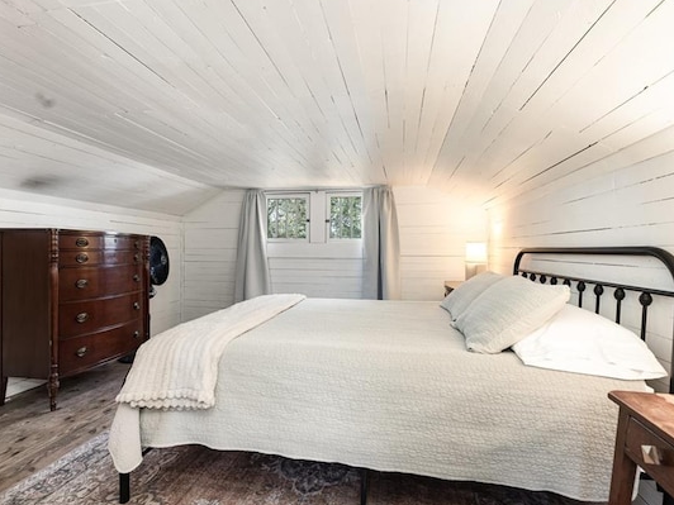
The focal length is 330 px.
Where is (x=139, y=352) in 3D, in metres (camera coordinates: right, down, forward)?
(-0.93, 0.47, 1.56)

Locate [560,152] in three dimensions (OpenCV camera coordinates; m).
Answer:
(1.18, -0.53, 1.73)

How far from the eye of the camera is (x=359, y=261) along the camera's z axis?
13.7 ft

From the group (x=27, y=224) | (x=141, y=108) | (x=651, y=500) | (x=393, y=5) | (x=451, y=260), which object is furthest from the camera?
(x=451, y=260)

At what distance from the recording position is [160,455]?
185 cm

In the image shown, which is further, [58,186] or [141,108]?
[58,186]

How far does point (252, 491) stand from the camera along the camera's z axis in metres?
1.56

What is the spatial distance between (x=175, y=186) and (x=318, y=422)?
3072mm

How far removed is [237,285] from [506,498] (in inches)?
137

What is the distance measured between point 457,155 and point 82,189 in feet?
10.3

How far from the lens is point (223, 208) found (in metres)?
4.39

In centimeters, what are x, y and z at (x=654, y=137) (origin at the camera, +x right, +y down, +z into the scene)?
(123, -45, 127)

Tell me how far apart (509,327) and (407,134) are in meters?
1.41

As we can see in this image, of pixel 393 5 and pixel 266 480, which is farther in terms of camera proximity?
pixel 266 480

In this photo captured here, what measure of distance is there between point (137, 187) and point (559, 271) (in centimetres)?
365

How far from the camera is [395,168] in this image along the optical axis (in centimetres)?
318

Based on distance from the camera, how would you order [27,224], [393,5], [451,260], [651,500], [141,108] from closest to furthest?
[393,5], [651,500], [141,108], [27,224], [451,260]

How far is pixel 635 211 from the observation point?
1448 millimetres

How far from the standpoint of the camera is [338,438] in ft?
4.53

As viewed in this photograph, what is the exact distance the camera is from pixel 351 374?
1.40 meters

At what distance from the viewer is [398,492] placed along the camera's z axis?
1.55 meters

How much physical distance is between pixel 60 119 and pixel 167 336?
1.48m

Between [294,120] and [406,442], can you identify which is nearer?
[406,442]
